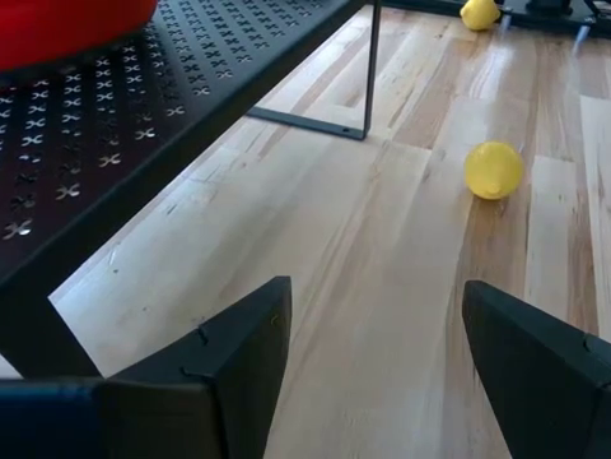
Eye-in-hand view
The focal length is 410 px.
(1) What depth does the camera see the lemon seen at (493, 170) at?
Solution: approx. 0.297 m
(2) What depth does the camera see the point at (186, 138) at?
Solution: approx. 0.148 m
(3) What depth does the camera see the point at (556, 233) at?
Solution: approx. 0.289 m
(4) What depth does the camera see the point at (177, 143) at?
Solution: approx. 0.145 m
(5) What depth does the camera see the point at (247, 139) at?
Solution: approx. 0.394 m
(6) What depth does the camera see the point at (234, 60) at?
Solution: approx. 0.188 m
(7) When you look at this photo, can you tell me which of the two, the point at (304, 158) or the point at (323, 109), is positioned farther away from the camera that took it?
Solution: the point at (323, 109)
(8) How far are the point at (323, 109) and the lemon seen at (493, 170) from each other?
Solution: approx. 0.197 m
